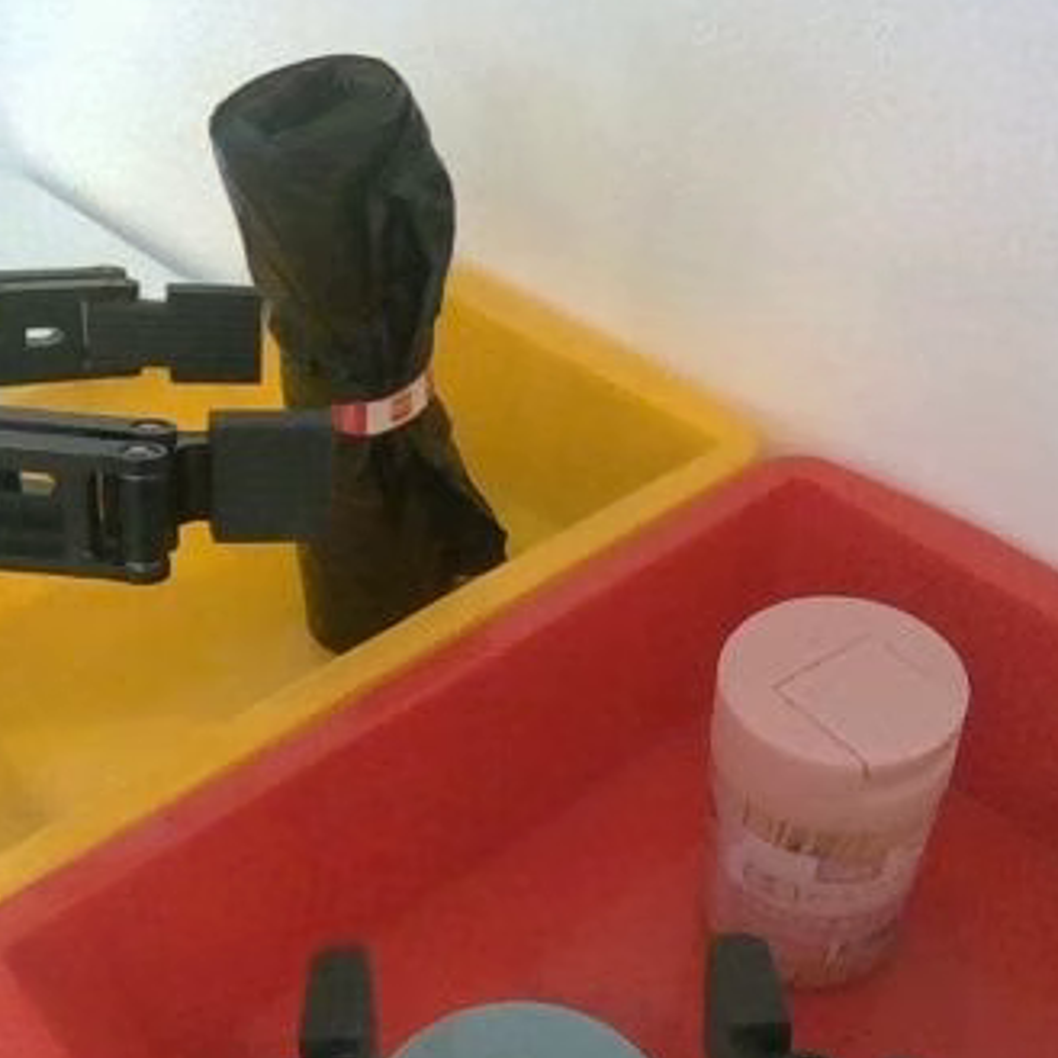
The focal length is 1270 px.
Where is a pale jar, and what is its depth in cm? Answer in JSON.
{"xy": [837, 789], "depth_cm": 24.0}
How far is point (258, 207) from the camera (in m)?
0.274
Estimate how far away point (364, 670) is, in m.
0.277
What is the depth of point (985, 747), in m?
0.315
